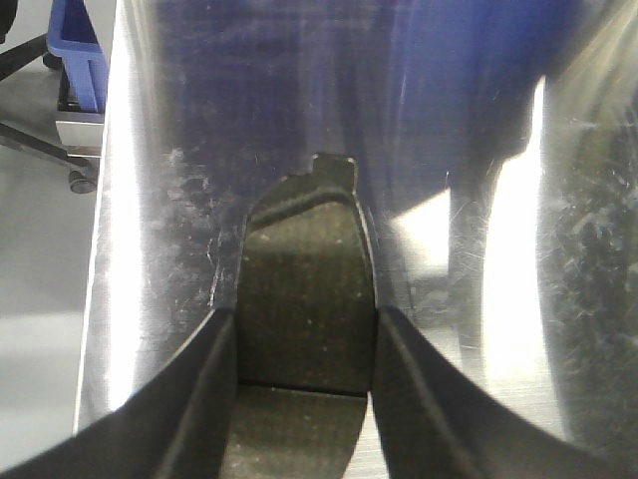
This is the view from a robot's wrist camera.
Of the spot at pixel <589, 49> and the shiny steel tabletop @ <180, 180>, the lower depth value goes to the shiny steel tabletop @ <180, 180>.
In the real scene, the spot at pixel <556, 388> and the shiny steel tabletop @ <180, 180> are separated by 0.25 metres, point to point.
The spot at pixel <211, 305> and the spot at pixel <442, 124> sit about 0.19 metres from each other.
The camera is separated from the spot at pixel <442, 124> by 0.33 metres.
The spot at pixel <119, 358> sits 0.25 metres from the camera.
